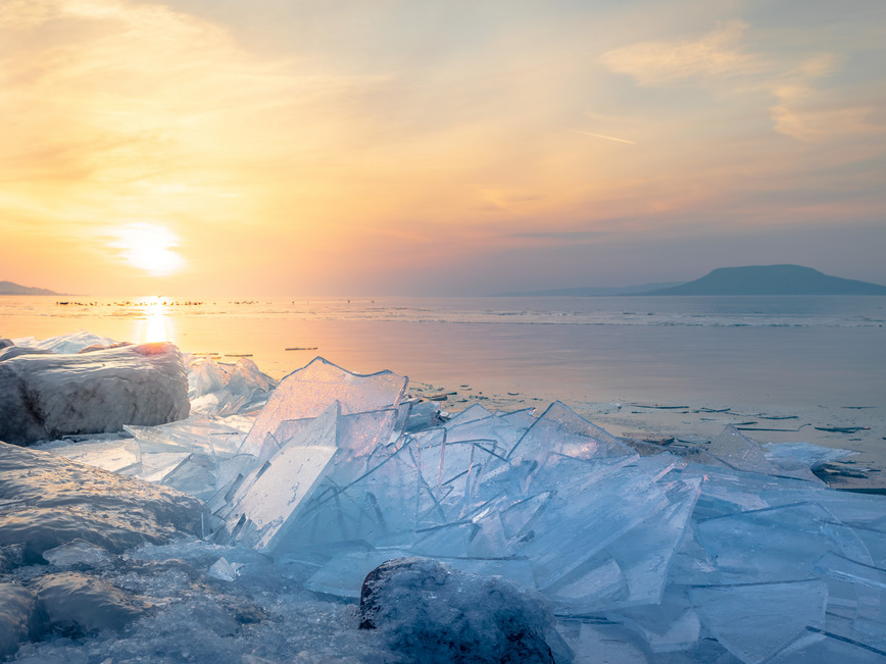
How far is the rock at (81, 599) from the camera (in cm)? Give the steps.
Edges: (45, 614), (143, 602)
Real span ≈ 26.9 cm
Span in pixels = sqrt((143 - 45)^2 + (614 - 602)^2) = 99 px
Focal length ≈ 580 px
Depth = focal length * real span / span in pixels = 580 * 26.9 / 99 = 157.6 cm
